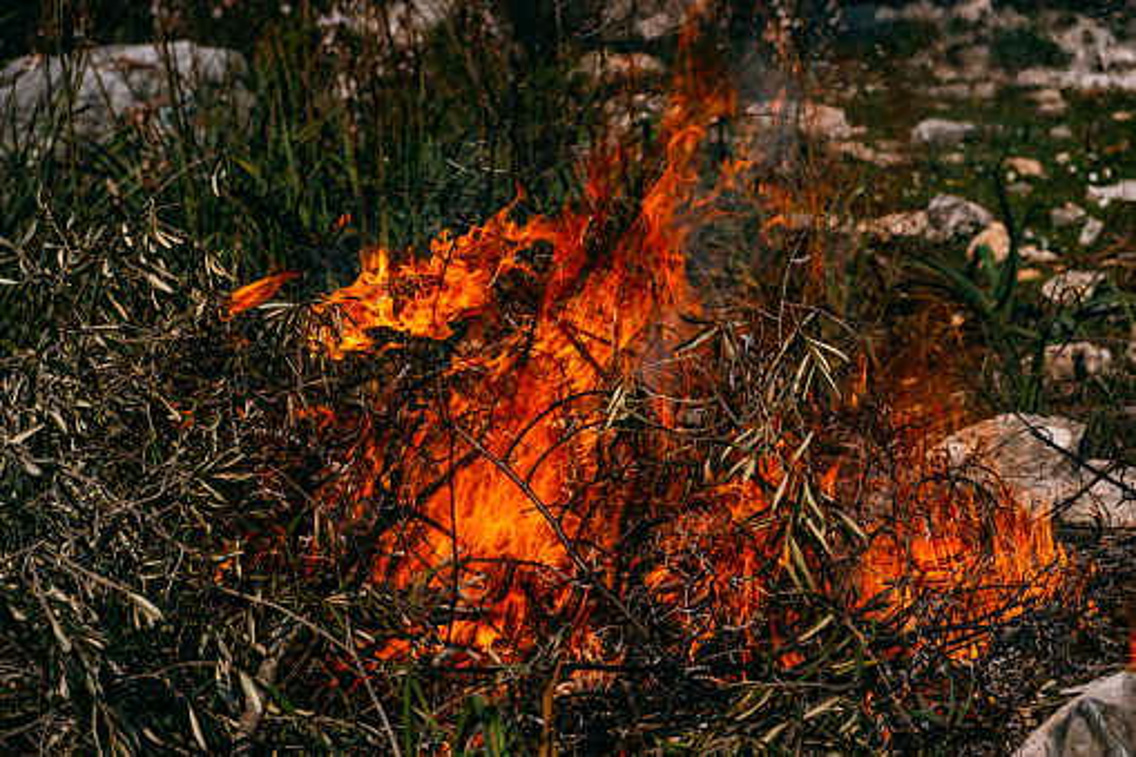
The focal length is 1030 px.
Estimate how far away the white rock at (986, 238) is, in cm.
469.1
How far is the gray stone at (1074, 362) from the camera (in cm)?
368.5
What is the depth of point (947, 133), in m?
5.40
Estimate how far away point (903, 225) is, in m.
4.70
